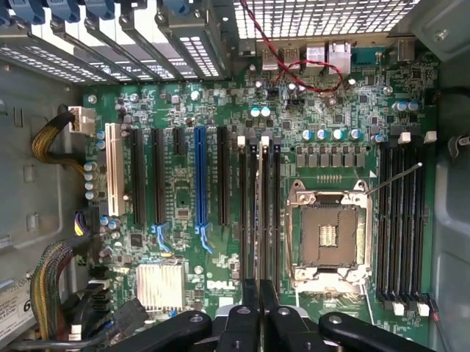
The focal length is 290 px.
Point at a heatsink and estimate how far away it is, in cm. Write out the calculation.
Position in the image: (160, 281)
Edge pixels: (137, 287), (183, 287)
Size in pixels = 183 - 137 = 46 px
Physical size ≈ 4.5 cm
Distance = focal length · physical size / size in pixels = 290 · 4.5 / 46 = 28.4 cm
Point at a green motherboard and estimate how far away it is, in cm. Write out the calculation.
Position in the image: (327, 159)
Edge pixels: (94, 184), (433, 197)
Size in pixels = √((433 - 94)² + (197 - 184)²) = 339 px
Physical size ≈ 31.3 cm
Distance = focal length · physical size / size in pixels = 290 · 31.3 / 339 = 26.8 cm
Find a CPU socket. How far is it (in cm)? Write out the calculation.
Position in the image: (333, 263)
Edge pixels: (328, 291), (329, 190)
Size in pixels = √((329 - 328)² + (291 - 190)²) = 101 px
Physical size ≈ 9.2 cm
Distance = focal length · physical size / size in pixels = 290 · 9.2 / 101 = 26.4 cm
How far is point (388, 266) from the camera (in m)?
0.262
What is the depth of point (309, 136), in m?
0.254
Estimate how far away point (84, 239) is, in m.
0.226
